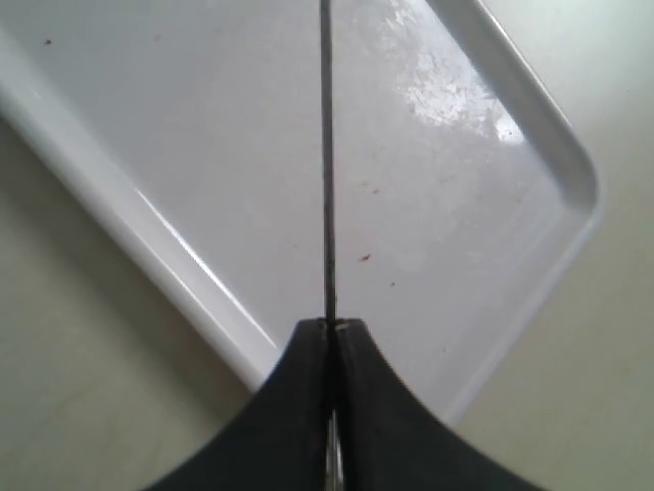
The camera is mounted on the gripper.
**Question:** For this image, is the camera closer to the spot at (454, 267) or not, when compared with the spot at (58, 359)? Yes or no?
**Answer:** no

**Question:** need distance the spot at (560, 307) to the spot at (77, 250)
Use inches.
**Answer:** The distance separating the spot at (560, 307) and the spot at (77, 250) is roughly 8.2 inches.

**Question:** Camera-to-spot at (216, 256) range, in inches?
**Answer:** The scene depth at the spot at (216, 256) is 7.1 inches.

